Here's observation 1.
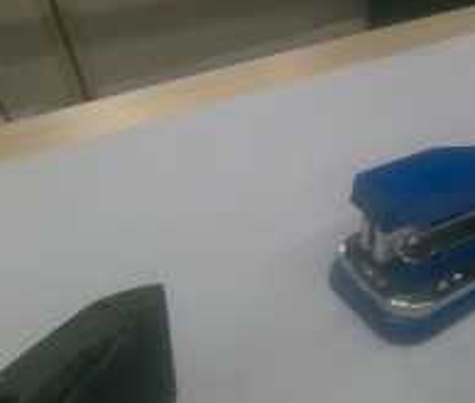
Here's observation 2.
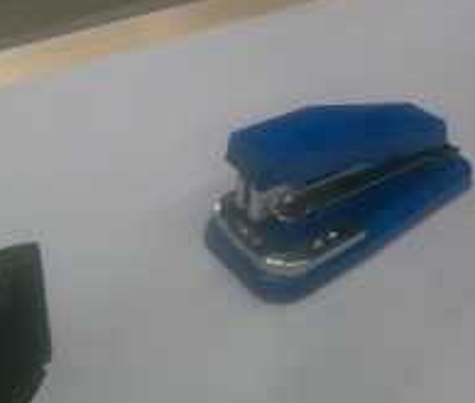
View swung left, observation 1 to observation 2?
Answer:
no
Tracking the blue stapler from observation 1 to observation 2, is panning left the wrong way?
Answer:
no
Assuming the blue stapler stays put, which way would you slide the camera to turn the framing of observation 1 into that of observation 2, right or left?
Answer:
right
